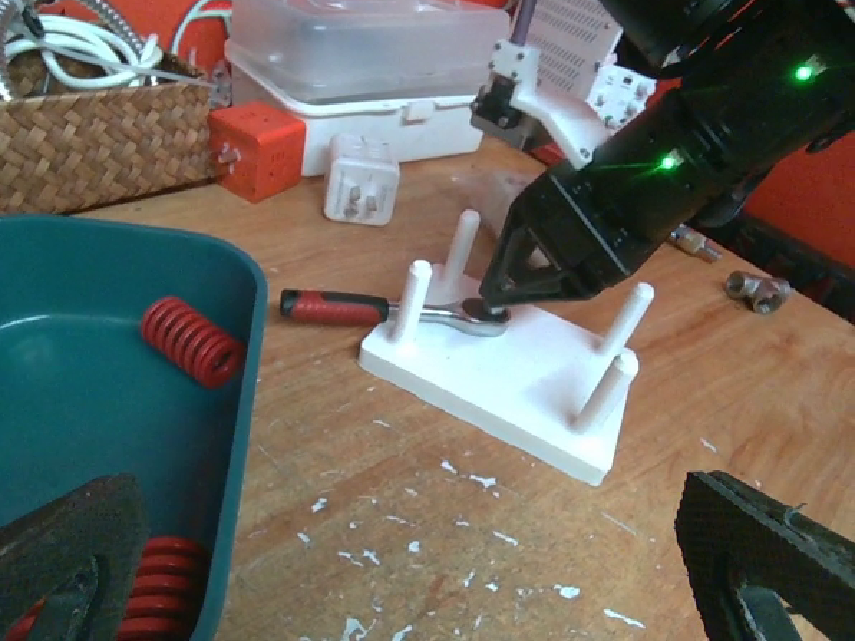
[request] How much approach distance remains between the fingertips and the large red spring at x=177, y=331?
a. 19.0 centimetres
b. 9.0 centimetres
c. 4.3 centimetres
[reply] a.
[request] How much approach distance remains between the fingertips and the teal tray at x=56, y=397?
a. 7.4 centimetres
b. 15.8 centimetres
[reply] b.
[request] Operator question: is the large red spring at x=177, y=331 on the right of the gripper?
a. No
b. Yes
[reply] a.
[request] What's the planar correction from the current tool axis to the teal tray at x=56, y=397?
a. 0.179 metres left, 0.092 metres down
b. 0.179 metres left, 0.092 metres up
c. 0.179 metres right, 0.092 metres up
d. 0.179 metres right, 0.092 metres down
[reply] a.
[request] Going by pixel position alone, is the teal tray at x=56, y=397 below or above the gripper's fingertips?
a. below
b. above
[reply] b.
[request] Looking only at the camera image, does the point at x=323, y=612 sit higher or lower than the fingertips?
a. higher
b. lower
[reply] b.
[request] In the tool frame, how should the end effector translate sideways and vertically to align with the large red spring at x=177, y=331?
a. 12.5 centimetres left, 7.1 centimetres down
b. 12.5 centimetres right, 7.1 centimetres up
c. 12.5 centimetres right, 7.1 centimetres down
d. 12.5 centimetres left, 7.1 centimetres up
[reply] a.
